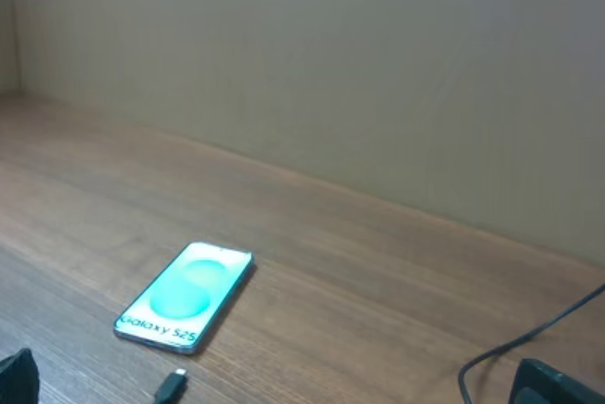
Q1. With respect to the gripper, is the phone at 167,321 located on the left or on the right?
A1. Left

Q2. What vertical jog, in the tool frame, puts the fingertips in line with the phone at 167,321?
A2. Down by 17.1 cm

